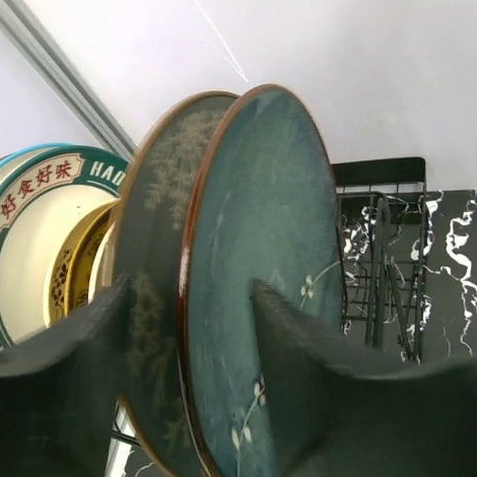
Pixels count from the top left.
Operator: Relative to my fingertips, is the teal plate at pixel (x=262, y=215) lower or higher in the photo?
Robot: Higher.
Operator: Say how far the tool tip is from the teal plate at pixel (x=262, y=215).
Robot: 5.1 centimeters.
